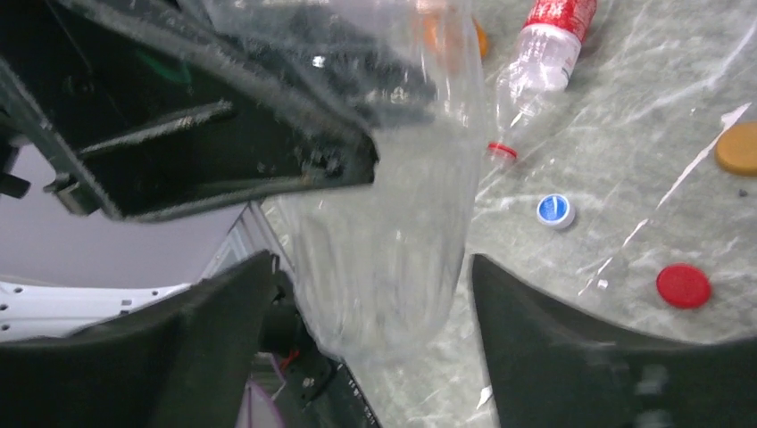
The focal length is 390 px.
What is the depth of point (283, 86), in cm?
8.8
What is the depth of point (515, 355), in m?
0.093
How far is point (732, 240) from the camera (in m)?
0.275
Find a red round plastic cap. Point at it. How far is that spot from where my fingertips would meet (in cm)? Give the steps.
Where the fingertips would meet: pixel (370, 261), depth ~ 14.9 cm
Red round plastic cap: pixel (685, 289), depth ~ 27.4 cm
Ahead = object depth - fingertip depth = 27.4 - 14.9 = 12.5 cm
Right of the fingertips ~ 22.0 cm
Down from the fingertips ~ 3.7 cm
Distance = sqrt(ahead**2 + right**2 + down**2) = sqrt(12.5**2 + 22.0**2 + 3.7**2) = 25.6 cm
